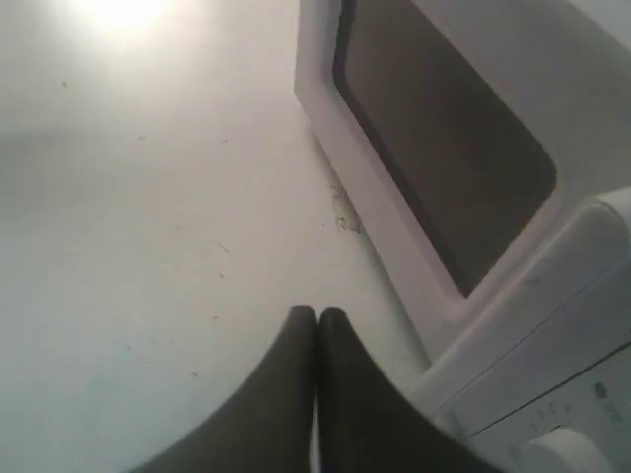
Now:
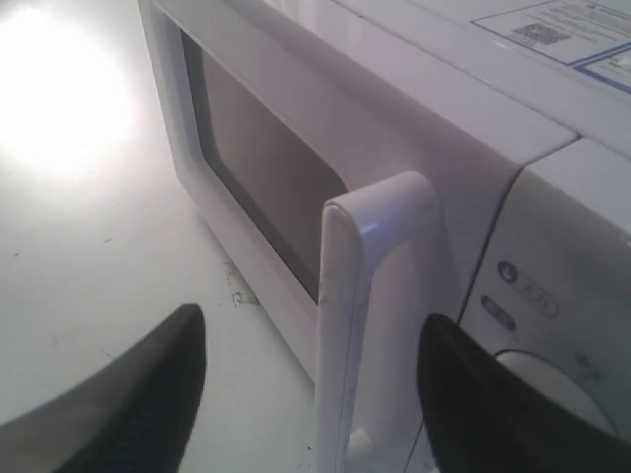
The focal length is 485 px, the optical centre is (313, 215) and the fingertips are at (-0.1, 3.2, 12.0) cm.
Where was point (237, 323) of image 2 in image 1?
[339, 247]
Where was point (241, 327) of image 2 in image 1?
[342, 251]
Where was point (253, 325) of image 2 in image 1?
[355, 252]
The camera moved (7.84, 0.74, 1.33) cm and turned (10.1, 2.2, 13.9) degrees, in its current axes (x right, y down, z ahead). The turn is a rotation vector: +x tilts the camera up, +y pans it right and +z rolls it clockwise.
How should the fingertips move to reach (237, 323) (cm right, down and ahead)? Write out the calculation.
Match in image 1: (339, 247)
Lens distortion: small
Corrected for the turn = (339, 247) rotated by (-10.1, -2.2, -13.9) degrees = (339, 329)
Shift in x = 339 - 237 = 102 px
Pixels from centre = 339 - 313 = 26 px
Depth = (focal length * move right - pixels from centre * move ahead) / shift = (485 * 7.84 - 26 * 1.33) / 102 = (3802.4 - 34.58) / 102 = 3767.82 / 102 = 36.9 cm
Right of the camera = (x - centre x) * depth / focal length = (237 - 313) * 36.9 / 485 = -5.8 cm
Down from the camera = (y - centre y) * depth / focal length = (323 - 215) * 36.9 / 485 = 8.2 cm
Offset = (right, down, depth) - fingertips = (-5.8, 8.2, 36.9) - (-0.1, 3.2, 12.0) = (-5.7, 5.0, 24.9) cm
Between the fingers? no
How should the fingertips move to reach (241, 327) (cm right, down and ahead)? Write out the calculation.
Match in image 1: (342, 251)
Lens distortion: small
Corrected for the turn = (342, 251) rotated by (-10.1, -2.2, -13.9) degrees = (343, 332)
Shift in x = 343 - 241 = 102 px
Pixels from centre = 343 - 313 = 30 px
Depth = (focal length * move right - pixels from centre * move ahead) / shift = (485 * 7.84 - 30 * 1.33) / 102 = (3802.4 - 39.9) / 102 = 3762.5 / 102 = 36.9 cm
Right of the camera = (x - centre x) * depth / focal length = (241 - 313) * 36.9 / 485 = -5.5 cm
Down from the camera = (y - centre y) * depth / focal length = (327 - 215) * 36.9 / 485 = 8.5 cm
Offset = (right, down, depth) - fingertips = (-5.5, 8.5, 36.9) - (-0.1, 3.2, 12.0) = (-5.4, 5.3, 24.9) cm
Between the fingers? no
